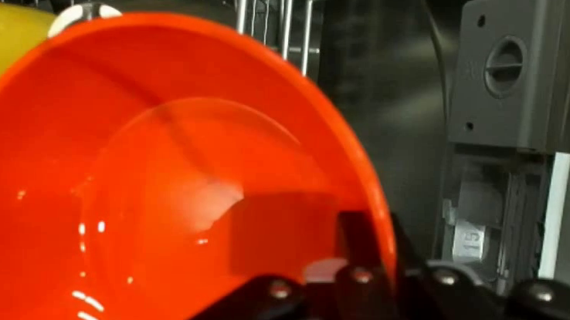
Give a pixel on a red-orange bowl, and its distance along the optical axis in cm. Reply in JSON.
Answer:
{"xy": [145, 146], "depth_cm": 19.9}

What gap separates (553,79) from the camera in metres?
0.339

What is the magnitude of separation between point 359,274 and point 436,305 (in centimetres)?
1.8

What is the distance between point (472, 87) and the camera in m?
0.397

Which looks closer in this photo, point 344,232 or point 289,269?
point 344,232

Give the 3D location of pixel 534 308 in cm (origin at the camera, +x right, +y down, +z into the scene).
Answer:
(5.1, 3.0, 11.5)

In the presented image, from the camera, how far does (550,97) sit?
338mm

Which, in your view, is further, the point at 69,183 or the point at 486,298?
the point at 69,183

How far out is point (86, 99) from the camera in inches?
7.19

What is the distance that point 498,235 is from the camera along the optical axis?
0.373m

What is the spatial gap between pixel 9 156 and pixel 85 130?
0.026 metres

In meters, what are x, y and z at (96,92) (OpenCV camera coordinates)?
(-0.060, -0.022, 0.182)

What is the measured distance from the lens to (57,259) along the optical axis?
0.654 feet

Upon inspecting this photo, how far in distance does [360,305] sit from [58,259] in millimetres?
131

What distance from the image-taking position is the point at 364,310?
10.8 cm

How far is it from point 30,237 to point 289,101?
104 millimetres

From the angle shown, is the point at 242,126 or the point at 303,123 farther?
the point at 242,126

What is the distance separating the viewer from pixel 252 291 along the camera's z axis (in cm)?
11.7
